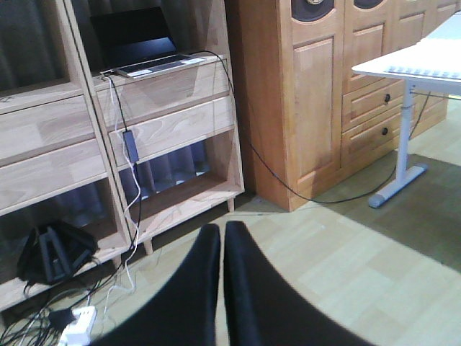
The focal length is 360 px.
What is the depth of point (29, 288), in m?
1.315
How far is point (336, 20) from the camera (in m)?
1.555
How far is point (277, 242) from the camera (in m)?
1.505
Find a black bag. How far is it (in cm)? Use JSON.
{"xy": [54, 249], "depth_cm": 133.5}
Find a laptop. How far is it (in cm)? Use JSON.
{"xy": [140, 43], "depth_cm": 142.5}
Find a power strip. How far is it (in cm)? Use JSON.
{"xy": [75, 328], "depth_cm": 120.2}
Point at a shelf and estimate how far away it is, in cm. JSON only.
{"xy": [169, 122], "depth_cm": 140.0}
